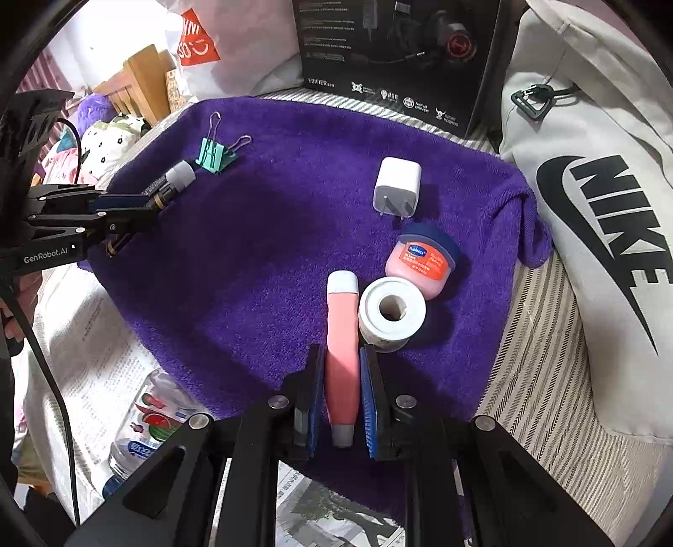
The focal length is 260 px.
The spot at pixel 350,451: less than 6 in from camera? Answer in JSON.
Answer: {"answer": true}
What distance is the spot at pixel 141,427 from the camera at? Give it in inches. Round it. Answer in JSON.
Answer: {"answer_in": 3}
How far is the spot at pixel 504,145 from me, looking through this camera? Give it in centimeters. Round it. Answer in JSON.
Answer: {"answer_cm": 17}
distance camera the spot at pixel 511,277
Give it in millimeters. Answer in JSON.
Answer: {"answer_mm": 108}
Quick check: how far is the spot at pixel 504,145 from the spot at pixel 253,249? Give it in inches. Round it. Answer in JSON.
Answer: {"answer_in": 9}
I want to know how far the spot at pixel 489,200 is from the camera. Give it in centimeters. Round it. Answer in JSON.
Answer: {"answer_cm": 14}
